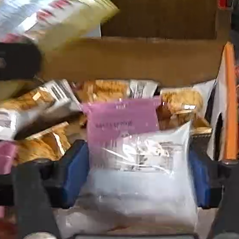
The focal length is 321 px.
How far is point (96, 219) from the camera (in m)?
0.111
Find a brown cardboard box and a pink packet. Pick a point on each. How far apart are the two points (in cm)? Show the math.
Brown cardboard box: pixel (135, 59), depth ≈ 32.8 cm
Pink packet: pixel (122, 119), depth ≈ 26.8 cm
Gap across the image ≈ 5.4 cm
Depth gap = 32.8 − 26.8 = 6.0 cm
Straight-line distance = √(gap across the image² + depth gap²) = √(5.4² + 6.0²) = 8.1 cm
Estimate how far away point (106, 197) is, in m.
0.115
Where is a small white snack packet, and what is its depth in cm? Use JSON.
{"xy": [139, 170], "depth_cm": 12.1}
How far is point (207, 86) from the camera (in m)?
0.311
